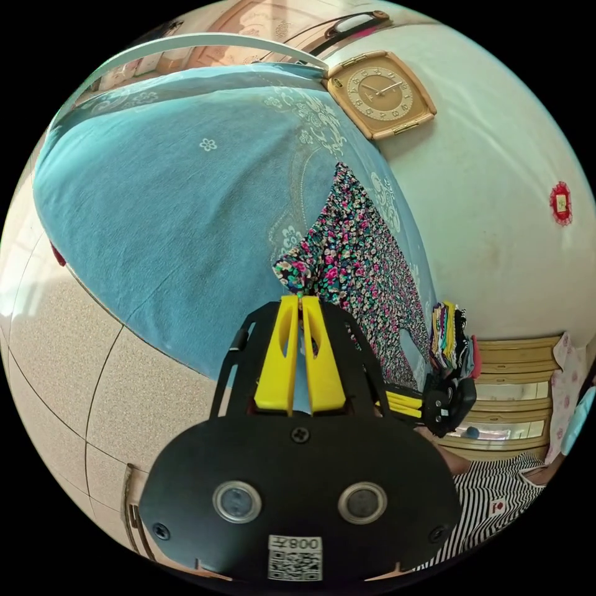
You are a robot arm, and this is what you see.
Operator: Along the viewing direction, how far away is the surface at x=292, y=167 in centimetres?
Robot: 30.4
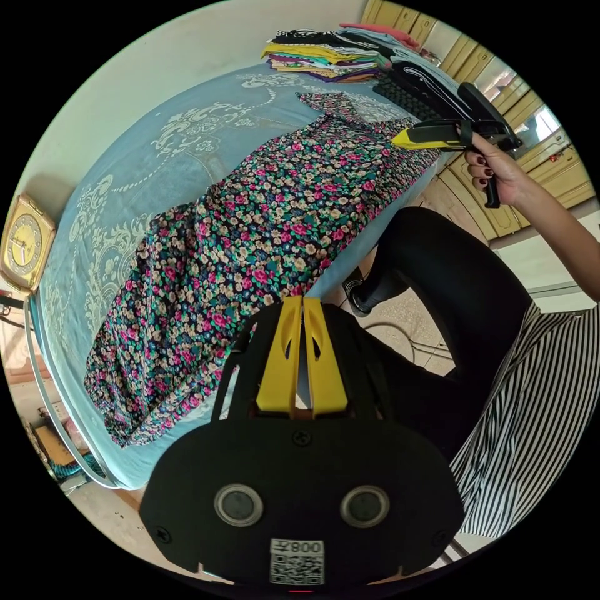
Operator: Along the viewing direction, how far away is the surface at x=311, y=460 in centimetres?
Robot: 4.1
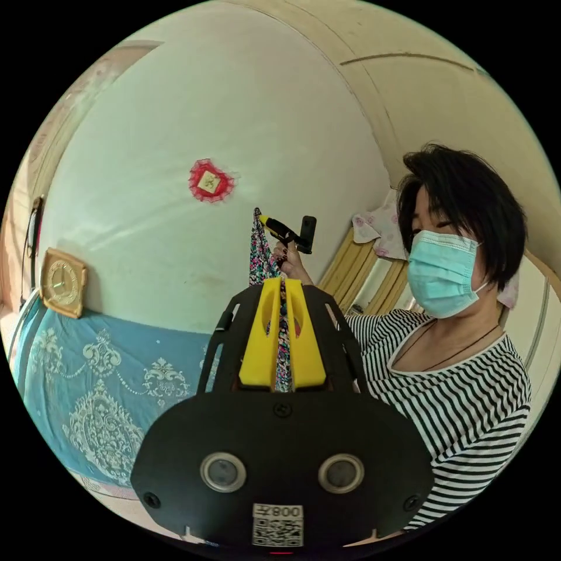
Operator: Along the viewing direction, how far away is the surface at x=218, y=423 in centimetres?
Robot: 4.1
